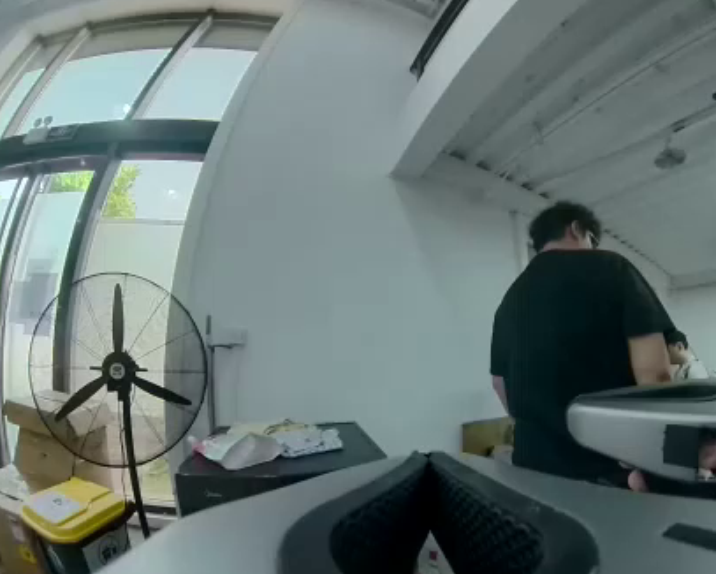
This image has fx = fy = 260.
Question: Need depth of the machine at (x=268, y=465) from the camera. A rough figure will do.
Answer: 2 feet

